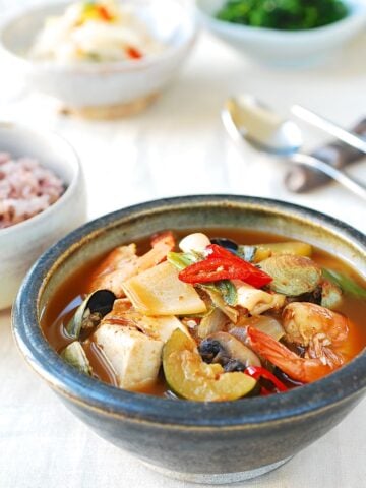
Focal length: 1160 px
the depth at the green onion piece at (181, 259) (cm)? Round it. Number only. 59
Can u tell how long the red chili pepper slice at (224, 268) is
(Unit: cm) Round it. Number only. 4
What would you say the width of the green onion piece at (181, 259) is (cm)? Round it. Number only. 1
